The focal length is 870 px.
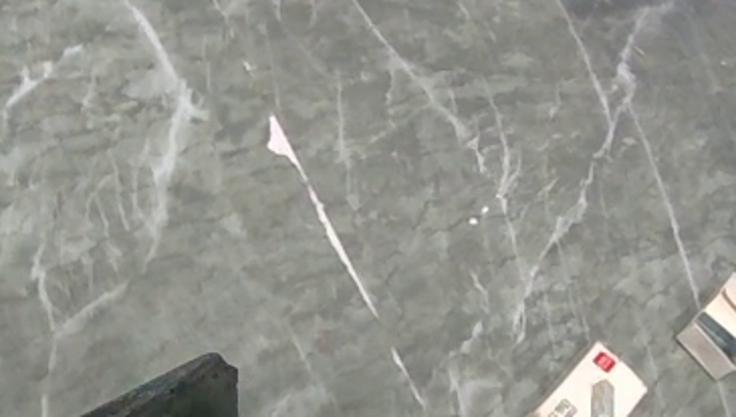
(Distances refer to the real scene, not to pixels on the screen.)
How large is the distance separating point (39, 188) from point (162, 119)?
5.7 centimetres

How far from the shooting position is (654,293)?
0.41 meters

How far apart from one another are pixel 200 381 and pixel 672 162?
398 millimetres

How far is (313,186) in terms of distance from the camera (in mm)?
375

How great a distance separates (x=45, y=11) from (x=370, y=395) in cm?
19.9

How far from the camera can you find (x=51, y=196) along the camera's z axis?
13.00 inches

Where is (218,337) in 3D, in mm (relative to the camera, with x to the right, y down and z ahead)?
(-51, 46, 321)

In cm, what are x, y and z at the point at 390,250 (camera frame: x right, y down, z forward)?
(1.1, 1.8, 37.0)

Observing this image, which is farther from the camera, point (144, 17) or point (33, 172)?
point (144, 17)

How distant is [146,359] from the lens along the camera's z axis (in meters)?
0.31

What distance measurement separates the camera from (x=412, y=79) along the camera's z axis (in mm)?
434

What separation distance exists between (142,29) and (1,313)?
14.2 centimetres

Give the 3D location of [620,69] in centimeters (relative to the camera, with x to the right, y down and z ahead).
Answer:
(15.1, -8.3, 50.9)

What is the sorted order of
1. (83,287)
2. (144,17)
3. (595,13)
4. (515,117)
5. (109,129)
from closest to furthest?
(83,287) → (109,129) → (144,17) → (515,117) → (595,13)

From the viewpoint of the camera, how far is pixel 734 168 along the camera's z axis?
0.50 m

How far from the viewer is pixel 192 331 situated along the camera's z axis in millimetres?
318

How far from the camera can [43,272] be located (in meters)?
0.31

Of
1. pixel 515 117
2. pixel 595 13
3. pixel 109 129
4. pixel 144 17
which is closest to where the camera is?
pixel 109 129

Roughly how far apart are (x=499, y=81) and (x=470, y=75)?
0.02 meters

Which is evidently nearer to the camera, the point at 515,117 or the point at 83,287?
the point at 83,287

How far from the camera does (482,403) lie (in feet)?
1.12

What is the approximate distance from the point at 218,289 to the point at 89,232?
48 mm
